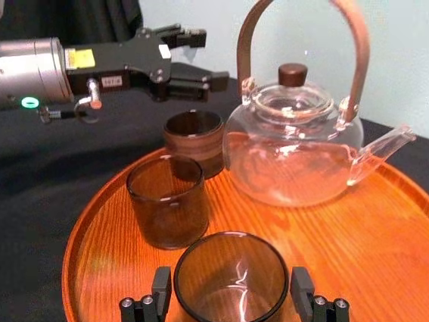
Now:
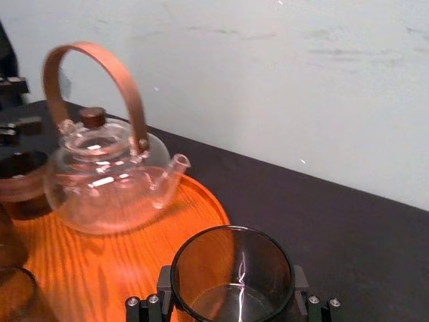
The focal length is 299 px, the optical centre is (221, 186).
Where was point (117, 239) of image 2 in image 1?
[301, 215]
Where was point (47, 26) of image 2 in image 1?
out of view
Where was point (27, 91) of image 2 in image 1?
[204, 45]
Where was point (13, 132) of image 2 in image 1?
[207, 86]
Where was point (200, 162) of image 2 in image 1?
hidden
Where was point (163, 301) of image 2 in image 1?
on the gripper
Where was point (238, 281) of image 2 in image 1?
out of view
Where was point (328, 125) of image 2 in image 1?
out of view
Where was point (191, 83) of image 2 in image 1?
hidden
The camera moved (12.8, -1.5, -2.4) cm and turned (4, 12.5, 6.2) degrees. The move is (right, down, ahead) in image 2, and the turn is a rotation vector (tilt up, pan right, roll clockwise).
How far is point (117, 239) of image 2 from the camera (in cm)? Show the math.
Match in image 1: (301, 215)
Lens distortion: small
Corrected for the turn = (301, 215) rotated by (-4, -12.5, -6.2) degrees = (238, 230)
Parallax in x = 238 − 117 = 121 px
Pixels from centre = 238 − 221 = 17 px
Depth = (focal length × move right − pixels from centre × move ahead) ÷ parallax = (299 × 12.8 − 17 × (-2.4)) ÷ 121 = (3827.2 − (-40.8)) ÷ 121 = 3868 ÷ 121 = 32.0 cm
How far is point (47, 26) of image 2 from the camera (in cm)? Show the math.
Match in image 1: out of view, so can't triangulate
Depth by eye ≈ 69.3 cm
